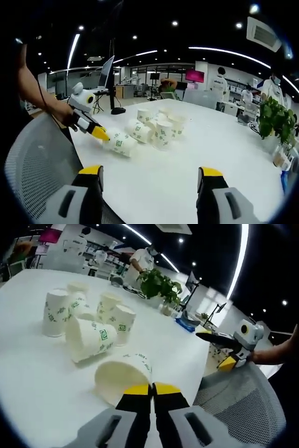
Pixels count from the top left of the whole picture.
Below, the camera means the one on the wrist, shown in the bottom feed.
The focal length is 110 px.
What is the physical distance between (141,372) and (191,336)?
2.178 ft

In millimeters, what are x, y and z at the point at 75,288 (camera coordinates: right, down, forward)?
(-184, -116, 198)

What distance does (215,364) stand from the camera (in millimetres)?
2924

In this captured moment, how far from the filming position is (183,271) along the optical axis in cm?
509.9

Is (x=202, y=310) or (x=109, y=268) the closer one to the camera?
(x=109, y=268)

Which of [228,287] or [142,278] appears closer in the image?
[142,278]

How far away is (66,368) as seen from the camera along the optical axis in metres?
0.127

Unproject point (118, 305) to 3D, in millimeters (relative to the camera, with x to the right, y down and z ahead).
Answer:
(-69, -66, 220)

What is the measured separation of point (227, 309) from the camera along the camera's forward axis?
430.1 centimetres

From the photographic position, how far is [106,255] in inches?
116.96

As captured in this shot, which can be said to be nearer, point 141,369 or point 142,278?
point 141,369

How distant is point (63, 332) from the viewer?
6.56 inches

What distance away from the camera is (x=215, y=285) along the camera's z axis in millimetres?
4359

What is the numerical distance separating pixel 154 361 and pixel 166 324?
0.367 metres

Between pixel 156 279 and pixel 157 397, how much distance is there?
75.8 centimetres

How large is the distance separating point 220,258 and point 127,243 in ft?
15.600

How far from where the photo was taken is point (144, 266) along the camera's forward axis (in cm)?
137.9
